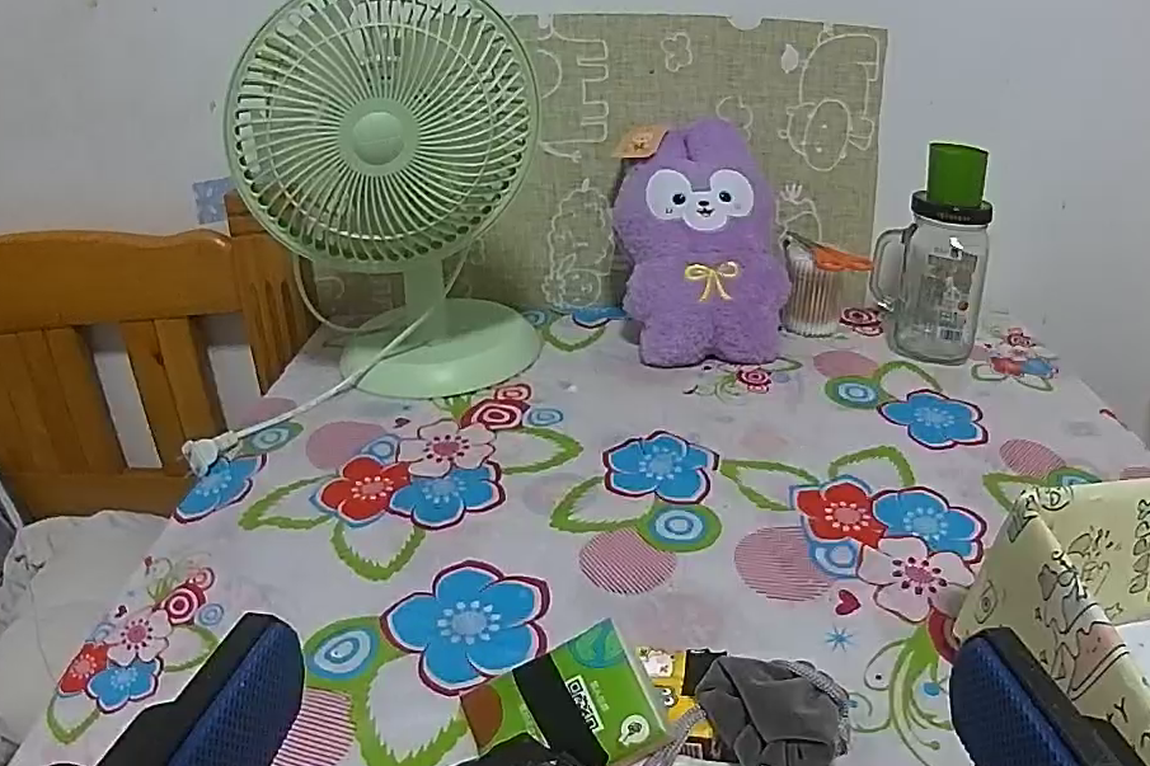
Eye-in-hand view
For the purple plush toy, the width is 12.6 centimetres.
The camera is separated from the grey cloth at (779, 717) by 26.8 centimetres.
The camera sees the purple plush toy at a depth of 63.4 centimetres.
